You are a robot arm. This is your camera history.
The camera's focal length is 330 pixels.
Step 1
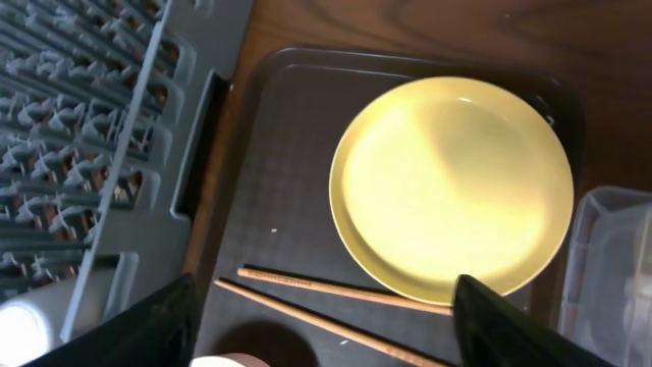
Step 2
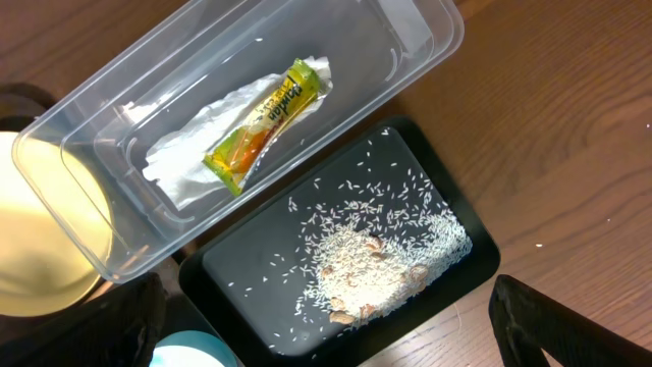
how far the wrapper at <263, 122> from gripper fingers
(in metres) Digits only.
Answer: 0.230
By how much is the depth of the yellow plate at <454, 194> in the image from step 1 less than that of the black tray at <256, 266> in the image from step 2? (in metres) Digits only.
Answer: 0.074
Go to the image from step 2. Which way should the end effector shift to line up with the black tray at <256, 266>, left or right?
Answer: left
